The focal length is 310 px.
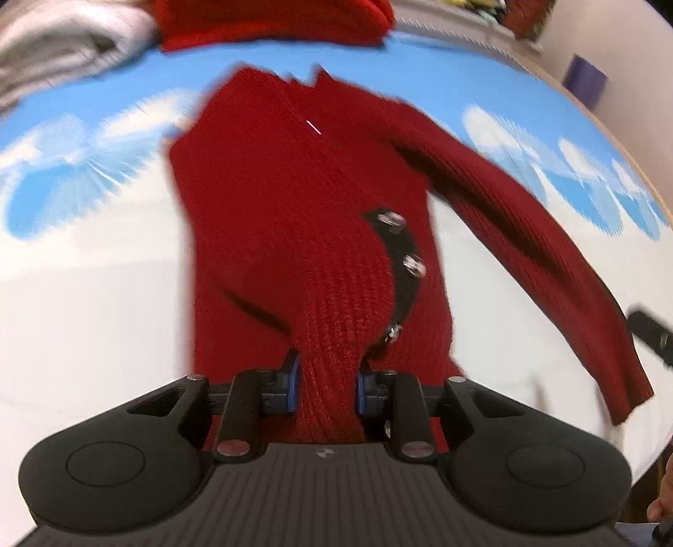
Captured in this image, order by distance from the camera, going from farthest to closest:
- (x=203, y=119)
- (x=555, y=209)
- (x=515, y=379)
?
(x=555, y=209)
(x=203, y=119)
(x=515, y=379)

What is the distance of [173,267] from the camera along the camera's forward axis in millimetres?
239

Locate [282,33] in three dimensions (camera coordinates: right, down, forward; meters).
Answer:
(-0.104, -0.582, 0.562)

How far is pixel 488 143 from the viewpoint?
0.415m

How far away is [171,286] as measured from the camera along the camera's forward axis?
230mm

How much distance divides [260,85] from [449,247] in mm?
292

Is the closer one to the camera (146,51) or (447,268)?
(447,268)

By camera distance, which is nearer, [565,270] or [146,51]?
[565,270]

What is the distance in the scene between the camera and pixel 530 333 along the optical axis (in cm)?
24.5

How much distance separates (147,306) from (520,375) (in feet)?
1.025

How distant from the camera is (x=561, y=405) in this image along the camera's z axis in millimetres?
209

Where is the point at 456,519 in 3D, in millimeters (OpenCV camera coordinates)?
(22, 40, 38)

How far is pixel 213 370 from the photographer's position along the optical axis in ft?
0.608

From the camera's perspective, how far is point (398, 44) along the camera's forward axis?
66.6 centimetres

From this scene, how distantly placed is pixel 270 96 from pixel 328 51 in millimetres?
386

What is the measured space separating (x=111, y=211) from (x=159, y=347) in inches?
6.54

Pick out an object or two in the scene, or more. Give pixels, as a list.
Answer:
- dark red cardigan (294, 219)

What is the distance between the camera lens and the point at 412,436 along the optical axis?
0.212 feet
